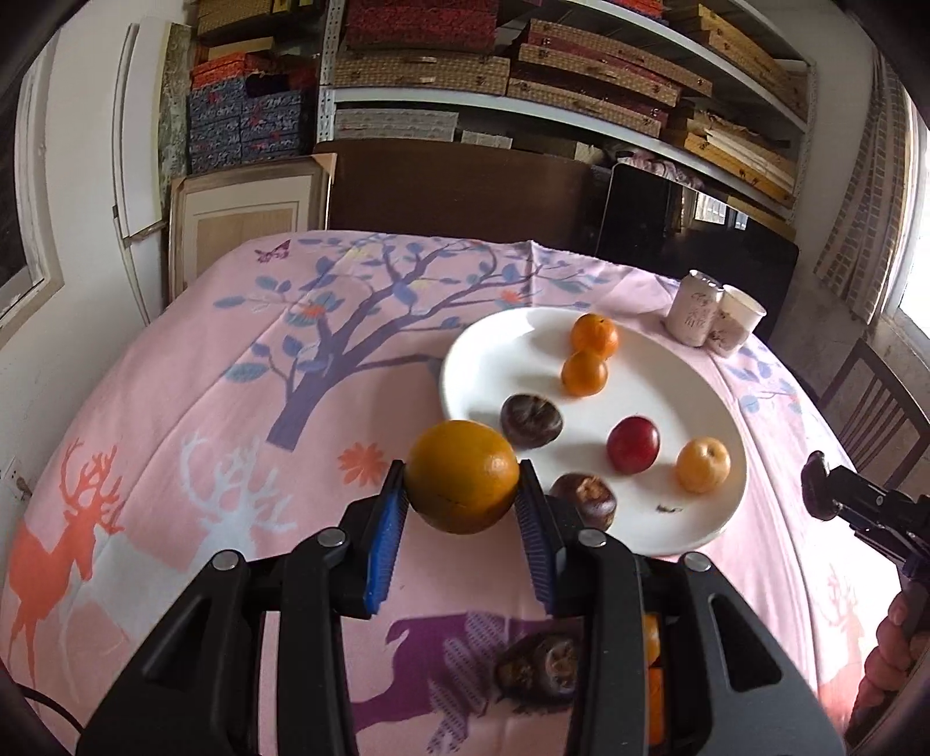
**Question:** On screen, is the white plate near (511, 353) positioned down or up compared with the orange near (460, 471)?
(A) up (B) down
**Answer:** A

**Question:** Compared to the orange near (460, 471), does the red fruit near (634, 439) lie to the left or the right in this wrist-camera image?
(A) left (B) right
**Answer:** B

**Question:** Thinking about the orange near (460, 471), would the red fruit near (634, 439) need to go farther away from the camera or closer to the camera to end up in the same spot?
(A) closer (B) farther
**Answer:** A

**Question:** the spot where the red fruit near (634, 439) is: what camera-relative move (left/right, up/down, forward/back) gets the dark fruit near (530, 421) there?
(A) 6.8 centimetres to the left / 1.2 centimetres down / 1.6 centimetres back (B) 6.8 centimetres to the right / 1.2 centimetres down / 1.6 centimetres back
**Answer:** B

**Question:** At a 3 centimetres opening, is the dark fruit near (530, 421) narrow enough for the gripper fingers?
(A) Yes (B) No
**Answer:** B

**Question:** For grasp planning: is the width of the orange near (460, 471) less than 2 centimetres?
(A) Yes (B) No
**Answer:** B

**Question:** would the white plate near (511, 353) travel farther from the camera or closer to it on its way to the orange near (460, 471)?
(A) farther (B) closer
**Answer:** B

